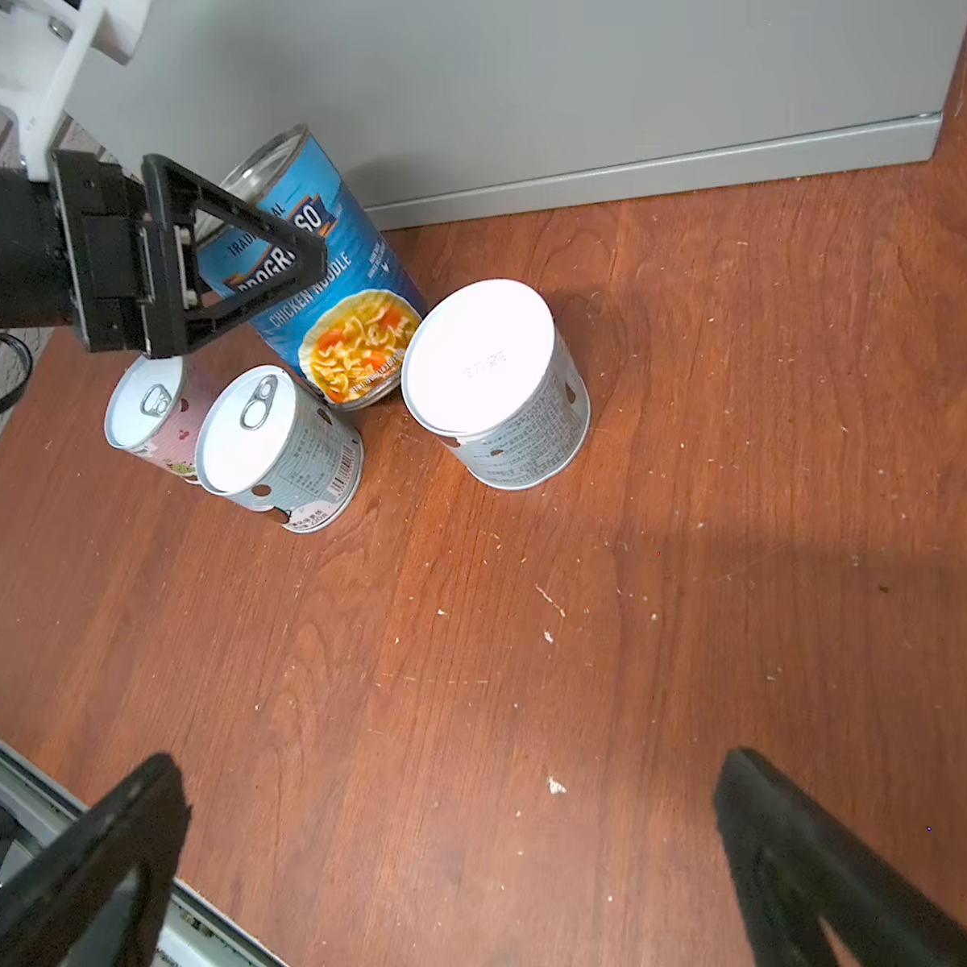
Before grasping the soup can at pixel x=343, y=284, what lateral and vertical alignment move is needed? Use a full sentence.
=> Centering the claw on the soup can at pixel x=343, y=284 means moving it 4.8 cm to the left and 4.4 cm up.
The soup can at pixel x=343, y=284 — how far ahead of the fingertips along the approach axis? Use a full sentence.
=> Looking down the gripper's axis, the fingertips are behind the soup can at pixel x=343, y=284 by 21.5 cm.
